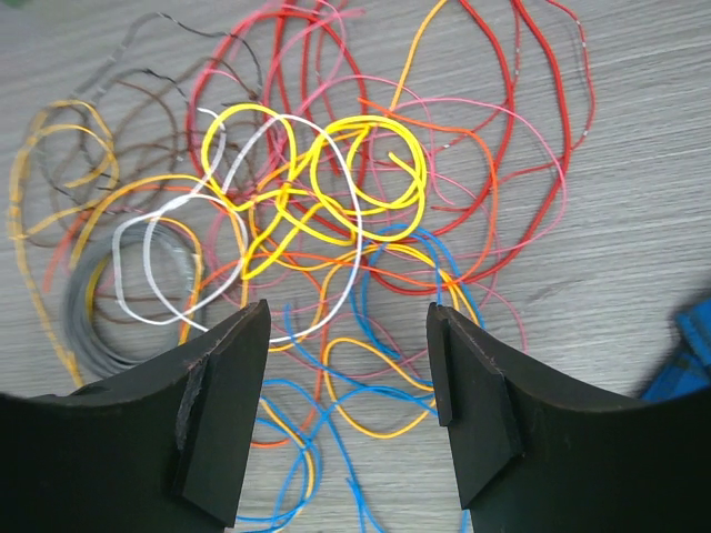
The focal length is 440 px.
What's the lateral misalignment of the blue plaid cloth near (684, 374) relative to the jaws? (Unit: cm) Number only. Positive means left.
-17.3
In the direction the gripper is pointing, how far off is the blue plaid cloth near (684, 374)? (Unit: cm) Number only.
1.9
